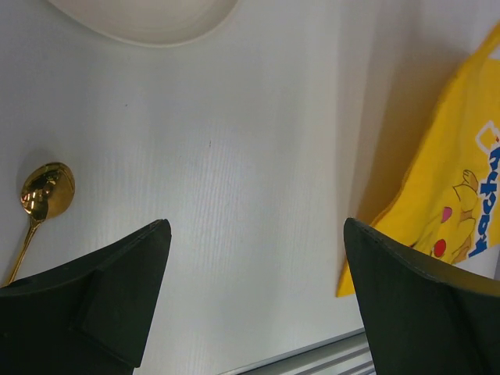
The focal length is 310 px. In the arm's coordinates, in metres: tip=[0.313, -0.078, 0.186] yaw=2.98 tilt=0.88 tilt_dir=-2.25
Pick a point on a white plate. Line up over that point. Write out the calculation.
White plate: at (144, 23)
Spot straight below the gripper: (167, 188)
Offset right in the image ≈ -0.015 m
Offset up in the image ≈ 0.147 m
Image right, in the arm's axes = (cos(yaw), sin(yaw)) = (cos(2.98), sin(2.98)) = (-0.987, 0.161)
Image up, in the arm's axes = (-sin(yaw), cos(yaw)) = (-0.161, -0.987)
Move = offset right · image right + offset up · image up = -0.015 · (-0.987, 0.161) + 0.147 · (-0.161, -0.987) = (-0.009, -0.148) m
New position = tip + move = (0.313, -0.078) + (-0.009, -0.148) = (0.304, -0.226) m
Distance to move = √((-0.009)² + (-0.148)²) = 0.148 m
Already lined up (within 0.02 m)? 0.148 ≥ 0.02, so no
